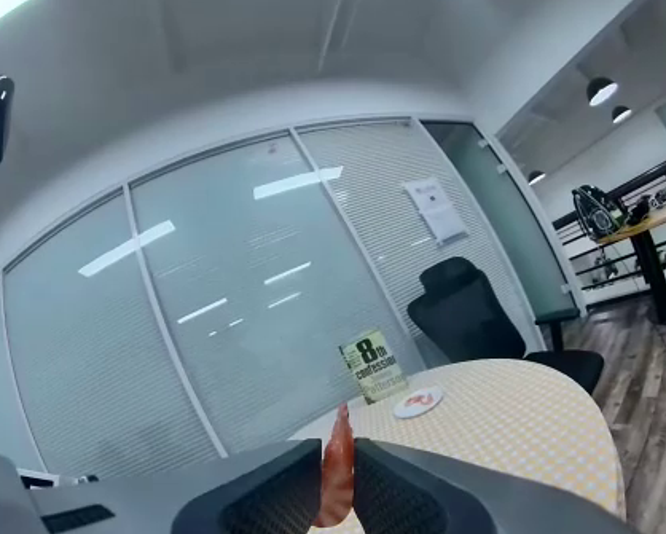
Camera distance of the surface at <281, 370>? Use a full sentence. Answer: Along the camera's viewing axis, the surface at <281, 370> is 102.4 cm out.
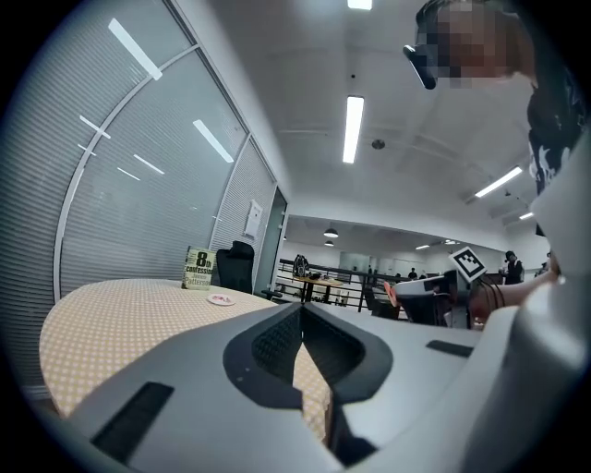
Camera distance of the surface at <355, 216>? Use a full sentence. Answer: Along the camera's viewing axis, the surface at <355, 216> is 305.0 cm out.
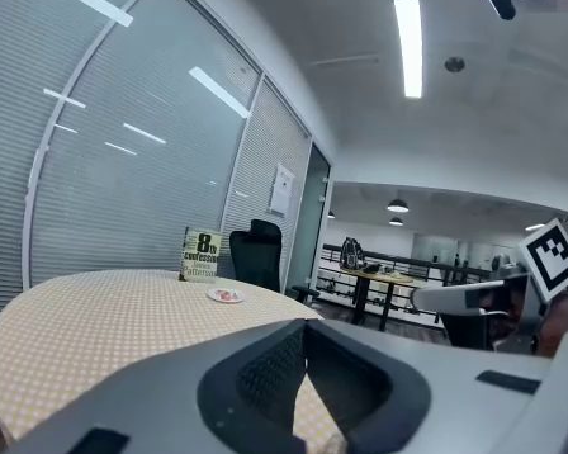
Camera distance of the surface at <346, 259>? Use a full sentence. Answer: Along the camera's viewing axis, the surface at <346, 259> is 229.5 cm out.
